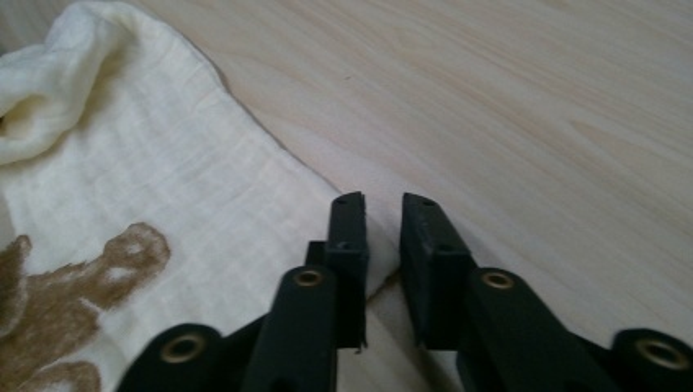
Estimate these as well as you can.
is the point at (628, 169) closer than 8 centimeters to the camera no
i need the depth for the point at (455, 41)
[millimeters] around 154 millimeters
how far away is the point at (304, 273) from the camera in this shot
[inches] around 2.7 inches
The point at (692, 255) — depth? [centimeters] around 10.3 centimeters
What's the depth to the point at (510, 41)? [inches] around 5.9 inches
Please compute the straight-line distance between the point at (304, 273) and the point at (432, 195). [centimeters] around 6.6 centimeters
